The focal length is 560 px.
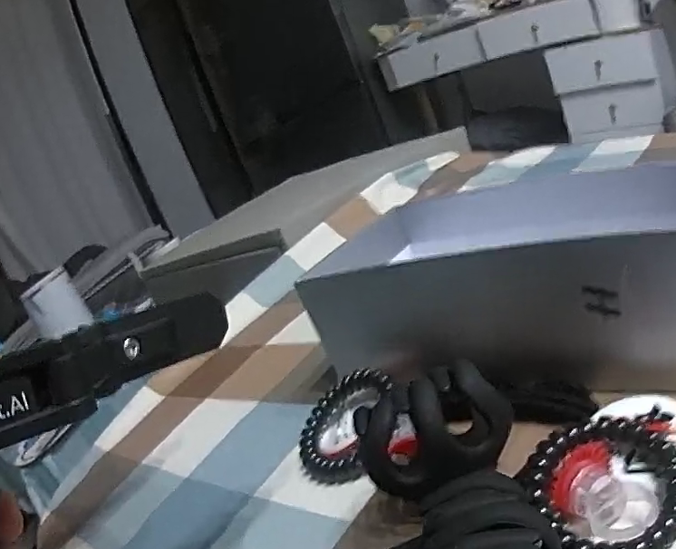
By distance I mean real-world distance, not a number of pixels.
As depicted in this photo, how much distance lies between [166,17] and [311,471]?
9.720 feet

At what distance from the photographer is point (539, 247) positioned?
0.601ft

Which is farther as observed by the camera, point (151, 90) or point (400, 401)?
point (151, 90)

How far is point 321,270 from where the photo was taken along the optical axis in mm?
276

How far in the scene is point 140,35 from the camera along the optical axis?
9.118 ft

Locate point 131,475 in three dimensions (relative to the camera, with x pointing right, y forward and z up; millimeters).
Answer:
(-134, 317, -113)

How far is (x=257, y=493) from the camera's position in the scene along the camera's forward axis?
23.5 centimetres

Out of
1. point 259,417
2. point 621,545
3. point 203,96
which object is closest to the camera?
point 621,545

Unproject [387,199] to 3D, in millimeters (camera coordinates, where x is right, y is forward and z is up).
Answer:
(53, 636, 85)

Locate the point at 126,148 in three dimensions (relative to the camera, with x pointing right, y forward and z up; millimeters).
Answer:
(-1303, 3185, 814)

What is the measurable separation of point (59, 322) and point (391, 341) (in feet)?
3.85

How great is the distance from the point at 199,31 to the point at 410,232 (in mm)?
2634

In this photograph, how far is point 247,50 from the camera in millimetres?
2396

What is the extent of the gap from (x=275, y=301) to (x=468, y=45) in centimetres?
157.9

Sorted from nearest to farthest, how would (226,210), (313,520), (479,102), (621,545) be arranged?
(621,545) → (313,520) → (479,102) → (226,210)

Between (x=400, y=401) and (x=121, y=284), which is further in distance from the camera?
(x=121, y=284)

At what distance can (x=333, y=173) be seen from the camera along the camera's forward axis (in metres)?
0.83

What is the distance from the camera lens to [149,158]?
10.322 feet

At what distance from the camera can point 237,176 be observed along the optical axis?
9.334 ft

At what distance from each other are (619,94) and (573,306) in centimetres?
167.0

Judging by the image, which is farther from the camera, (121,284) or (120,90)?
(120,90)

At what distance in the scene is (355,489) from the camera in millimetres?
206

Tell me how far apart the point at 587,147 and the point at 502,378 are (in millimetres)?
487
